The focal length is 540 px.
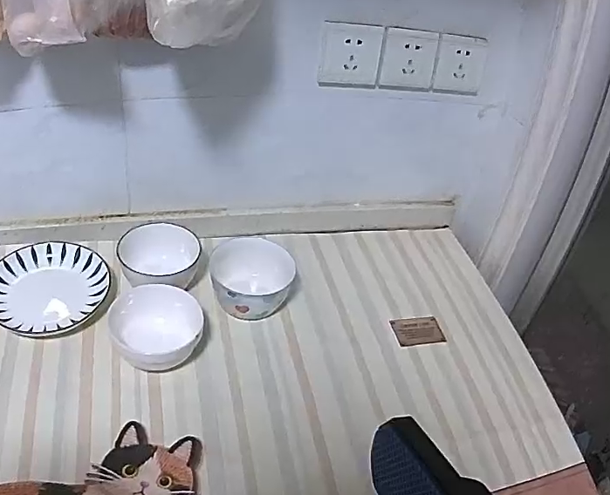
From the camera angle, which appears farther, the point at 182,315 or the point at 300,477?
the point at 182,315

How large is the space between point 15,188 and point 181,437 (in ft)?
1.41

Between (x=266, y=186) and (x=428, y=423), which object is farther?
(x=266, y=186)

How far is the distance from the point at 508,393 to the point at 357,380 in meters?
0.23

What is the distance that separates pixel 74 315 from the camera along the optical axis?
0.67 meters

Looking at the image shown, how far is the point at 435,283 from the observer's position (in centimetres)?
84.7

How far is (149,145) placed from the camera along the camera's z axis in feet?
2.36

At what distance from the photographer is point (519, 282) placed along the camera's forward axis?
0.89m

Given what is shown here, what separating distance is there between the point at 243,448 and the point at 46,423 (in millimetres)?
229

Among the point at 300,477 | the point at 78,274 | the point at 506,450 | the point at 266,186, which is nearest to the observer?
the point at 300,477

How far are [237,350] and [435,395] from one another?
269 mm

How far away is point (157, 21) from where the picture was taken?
47.8 cm

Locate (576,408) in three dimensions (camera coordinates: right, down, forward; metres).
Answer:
(0.519, 0.277, 0.880)

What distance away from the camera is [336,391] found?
663 mm

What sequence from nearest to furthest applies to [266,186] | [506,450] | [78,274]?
1. [506,450]
2. [78,274]
3. [266,186]

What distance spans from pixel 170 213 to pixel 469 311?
487mm

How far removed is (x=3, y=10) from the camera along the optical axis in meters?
0.47

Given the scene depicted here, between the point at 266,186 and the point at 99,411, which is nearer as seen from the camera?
the point at 99,411

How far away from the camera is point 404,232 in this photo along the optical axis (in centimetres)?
93.4

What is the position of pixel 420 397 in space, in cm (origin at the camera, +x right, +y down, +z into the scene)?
(15.7, 19.0, 67.6)

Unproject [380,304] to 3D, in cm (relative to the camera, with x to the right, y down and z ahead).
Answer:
(11.4, 8.2, 79.2)

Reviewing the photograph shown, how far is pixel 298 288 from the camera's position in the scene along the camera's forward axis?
0.79 meters

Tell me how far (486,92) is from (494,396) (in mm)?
459
